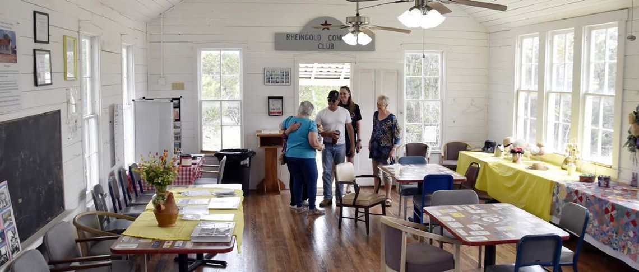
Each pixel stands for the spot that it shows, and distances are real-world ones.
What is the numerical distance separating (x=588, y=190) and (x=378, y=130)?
3070 millimetres

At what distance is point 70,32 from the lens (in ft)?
19.3

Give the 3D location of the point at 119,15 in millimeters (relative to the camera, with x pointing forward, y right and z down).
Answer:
(7840, -2615, -1577)

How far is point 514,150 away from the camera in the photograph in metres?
8.78

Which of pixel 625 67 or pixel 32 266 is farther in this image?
pixel 625 67

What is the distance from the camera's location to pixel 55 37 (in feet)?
17.8

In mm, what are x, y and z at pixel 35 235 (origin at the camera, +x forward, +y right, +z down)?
(4805, -2271, 796)

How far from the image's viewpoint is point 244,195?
9867mm

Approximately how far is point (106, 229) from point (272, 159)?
435 centimetres

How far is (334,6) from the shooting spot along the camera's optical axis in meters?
10.3

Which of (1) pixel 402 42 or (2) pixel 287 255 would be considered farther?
(1) pixel 402 42

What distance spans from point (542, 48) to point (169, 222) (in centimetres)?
643

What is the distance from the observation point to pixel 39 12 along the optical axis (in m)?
5.00

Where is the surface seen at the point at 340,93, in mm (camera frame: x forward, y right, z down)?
(9188, 321, -656)

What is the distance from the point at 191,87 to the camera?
1005 cm

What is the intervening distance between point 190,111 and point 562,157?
5.87 m

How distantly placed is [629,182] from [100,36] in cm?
637

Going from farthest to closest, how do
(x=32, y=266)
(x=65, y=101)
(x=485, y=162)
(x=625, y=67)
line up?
(x=485, y=162)
(x=625, y=67)
(x=65, y=101)
(x=32, y=266)

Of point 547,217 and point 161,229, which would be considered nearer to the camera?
point 161,229

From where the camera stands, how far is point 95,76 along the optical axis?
6789mm

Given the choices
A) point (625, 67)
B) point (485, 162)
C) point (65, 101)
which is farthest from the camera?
point (485, 162)

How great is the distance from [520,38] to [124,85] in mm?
6170

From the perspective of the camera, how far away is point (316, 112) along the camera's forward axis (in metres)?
14.0
